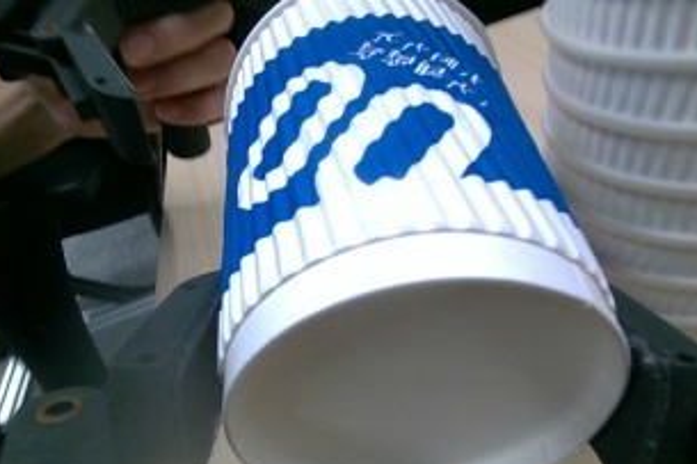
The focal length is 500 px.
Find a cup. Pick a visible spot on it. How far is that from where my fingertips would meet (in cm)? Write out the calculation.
Where the fingertips would meet: pixel (385, 302), depth ≈ 11.2 cm
Cup: pixel (426, 357), depth ≈ 6.6 cm
Ahead = object depth - fingertip depth = 6.6 - 11.2 = -4.6 cm
Right of the fingertips ≈ 0.2 cm
Down from the fingertips ≈ 0.5 cm
Total distance = sqrt(ahead^2 + right^2 + down^2) = sqrt((-4.6)^2 + 0.2^2 + 0.5^2) = 4.6 cm
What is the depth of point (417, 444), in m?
0.080
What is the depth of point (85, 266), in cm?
160.8
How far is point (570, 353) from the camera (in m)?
0.068
